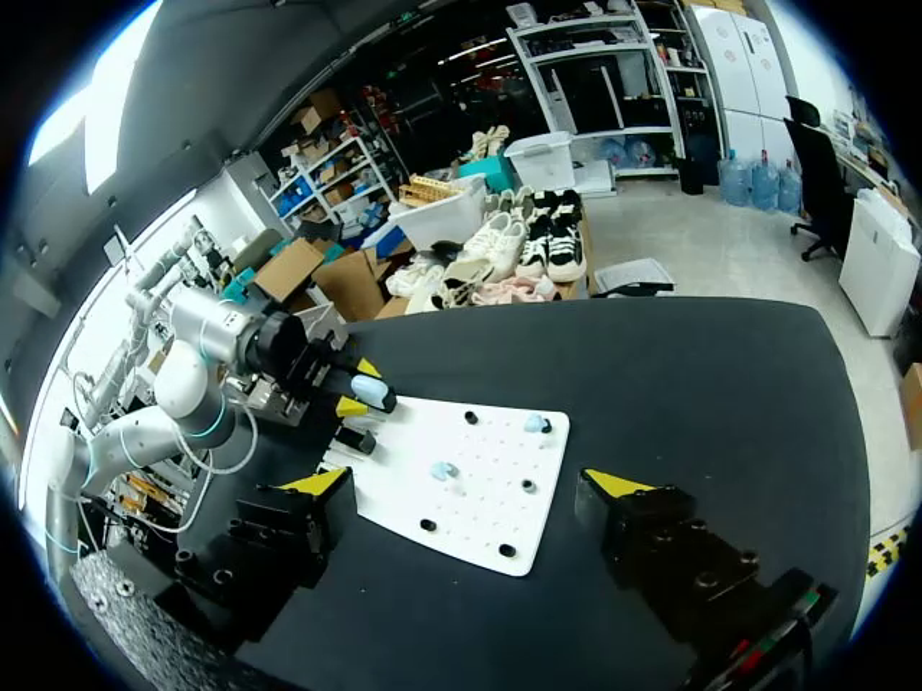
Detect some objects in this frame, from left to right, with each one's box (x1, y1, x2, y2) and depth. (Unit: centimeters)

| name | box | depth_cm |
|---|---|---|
| cardboard box | [254, 238, 324, 304] | 125.1 |
| cardboard box | [313, 252, 385, 321] | 161.2 |
| cardboard box | [320, 160, 350, 184] | 290.3 |
| white pegboard | [324, 397, 569, 576] | 26.8 |
| cardboard box | [324, 181, 354, 206] | 326.9 |
| white plastic bin | [389, 174, 487, 250] | 113.8 |
| white shoe | [422, 259, 493, 312] | 80.9 |
| white shoe | [458, 213, 511, 261] | 95.6 |
| white shoe | [487, 222, 527, 282] | 92.1 |
| white plastic bin | [504, 131, 575, 190] | 108.9 |
| black and white sneaker | [516, 213, 552, 278] | 84.3 |
| black and white sneaker | [547, 223, 586, 284] | 77.8 |
| black trash can | [677, 158, 703, 196] | 167.8 |

